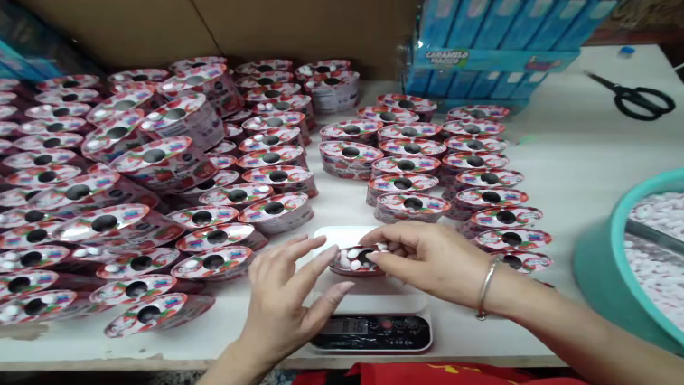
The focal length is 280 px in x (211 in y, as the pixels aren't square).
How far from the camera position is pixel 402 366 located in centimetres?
21.6

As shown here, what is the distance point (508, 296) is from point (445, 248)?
55 millimetres

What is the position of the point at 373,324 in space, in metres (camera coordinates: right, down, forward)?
(0.037, 0.205, 0.298)

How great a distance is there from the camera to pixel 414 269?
196 millimetres

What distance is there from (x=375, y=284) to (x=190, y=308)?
0.216 metres

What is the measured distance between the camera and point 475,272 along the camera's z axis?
173mm

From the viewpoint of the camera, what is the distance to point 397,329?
0.293 meters

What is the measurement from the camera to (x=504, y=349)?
0.293 m

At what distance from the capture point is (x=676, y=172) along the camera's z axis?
0.318 m

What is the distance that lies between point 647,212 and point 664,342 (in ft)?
0.694

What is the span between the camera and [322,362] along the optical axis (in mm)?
292

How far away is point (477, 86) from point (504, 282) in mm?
442

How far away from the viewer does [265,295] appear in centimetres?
22.4

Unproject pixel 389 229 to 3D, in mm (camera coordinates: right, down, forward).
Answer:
(40, 41, 228)

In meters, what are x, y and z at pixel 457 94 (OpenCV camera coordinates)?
(0.186, -0.199, 0.497)

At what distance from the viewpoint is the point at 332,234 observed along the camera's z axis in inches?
14.39

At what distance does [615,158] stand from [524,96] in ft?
0.666

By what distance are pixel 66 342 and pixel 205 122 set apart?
40.3 centimetres
